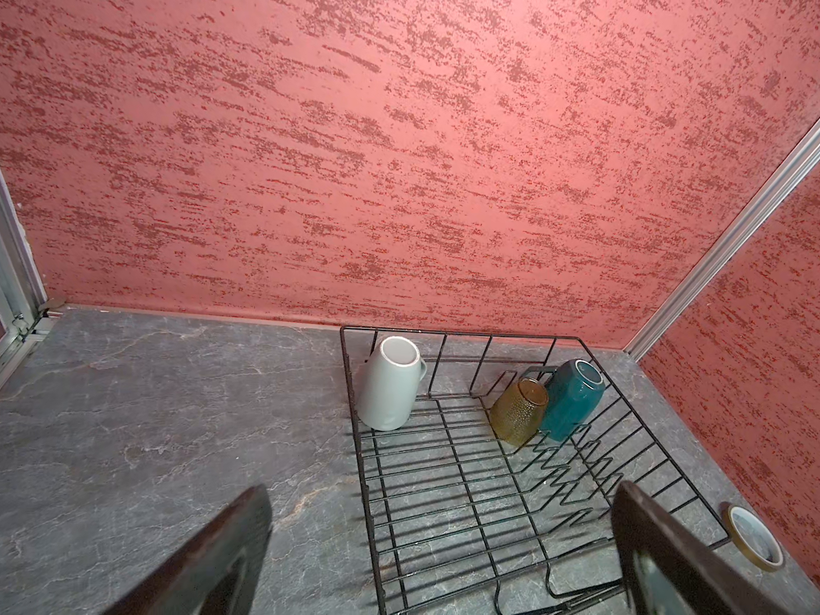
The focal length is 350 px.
If the photo were flipped upside down, which of the tape roll or the teal mug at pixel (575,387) would end up nearer the top edge?
a. the tape roll b. the teal mug
a.

If you cut out the tape roll and the brown cup and pasted them in a row keeping their left-to-right order, which would be leftmost, the tape roll or the brown cup?
a. the tape roll b. the brown cup
b.

If the image were rotated 90 degrees counterclockwise, would the brown cup be above or below the tape roll?
a. below b. above
a.

Which side of the photo, top or bottom, should a crop start from so that the tape roll disappears before the brown cup?
a. bottom b. top
a.

